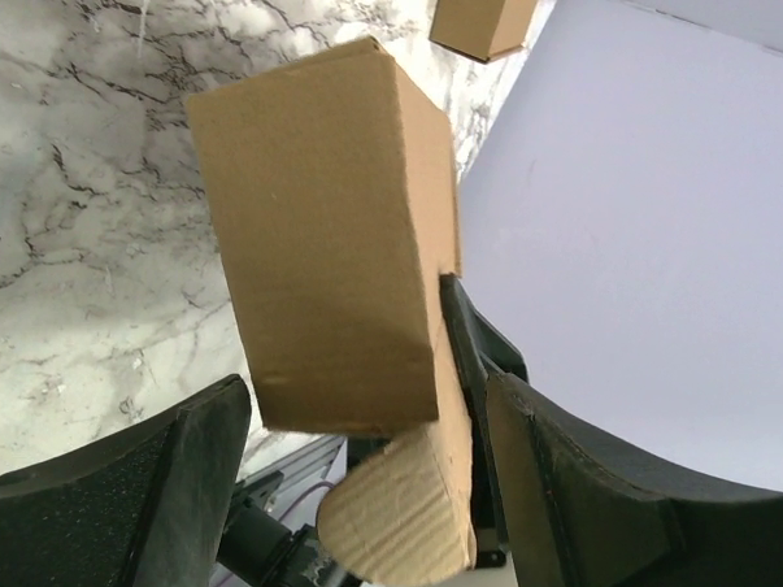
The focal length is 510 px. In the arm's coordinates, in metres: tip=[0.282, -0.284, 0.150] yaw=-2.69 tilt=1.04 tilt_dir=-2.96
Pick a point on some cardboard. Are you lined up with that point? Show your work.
Cardboard: pixel (484, 31)
Going straight down, the gripper lands at: (42, 193)
Gap right in the image: about 0.304 m
Gap up in the image: about -0.097 m, ignoring height (the point only appears above the landing spot because of the viewpoint)
Image right, in the arm's axes = (cos(yaw), sin(yaw)) = (cos(-2.69), sin(-2.69)) = (-0.900, -0.436)
Image up, in the arm's axes = (-sin(yaw), cos(yaw)) = (0.436, -0.900)
Move = gap right * image right + gap up * image up = 0.304 * (-0.900, -0.436) + (-0.097) * (0.436, -0.900) = (-0.316, -0.045) m
Target = tip + move = (0.282, -0.284) + (-0.316, -0.045) = (-0.034, -0.329) m
Length of the move = sqrt((-0.316)^2 + (-0.045)^2) = 0.319 m
Lined up (within 0.02 m)? 0.319 >= 0.02, so no
